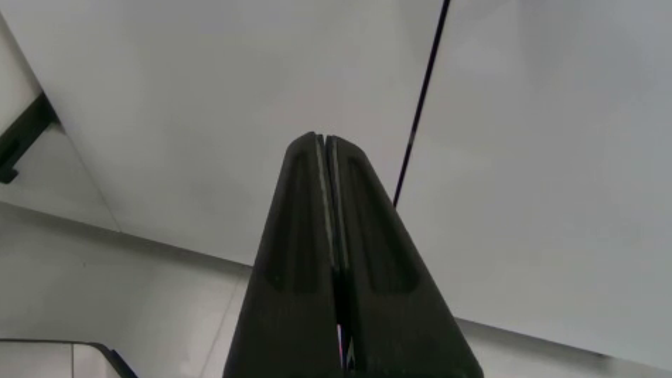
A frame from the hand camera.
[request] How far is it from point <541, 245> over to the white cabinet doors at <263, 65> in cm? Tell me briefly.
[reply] Just about 32 centimetres.
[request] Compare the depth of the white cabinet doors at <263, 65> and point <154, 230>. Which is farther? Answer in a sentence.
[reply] Point <154, 230> is more distant.
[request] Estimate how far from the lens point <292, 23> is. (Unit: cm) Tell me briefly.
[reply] 35 centimetres.
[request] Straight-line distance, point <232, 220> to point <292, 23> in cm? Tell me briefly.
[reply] 33 centimetres
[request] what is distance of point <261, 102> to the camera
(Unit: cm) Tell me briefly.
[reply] Looks like 43 centimetres.
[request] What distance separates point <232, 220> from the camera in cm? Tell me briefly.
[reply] 62 centimetres, roughly.
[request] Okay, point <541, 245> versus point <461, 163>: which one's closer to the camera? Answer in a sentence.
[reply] Point <461, 163> sits closer.
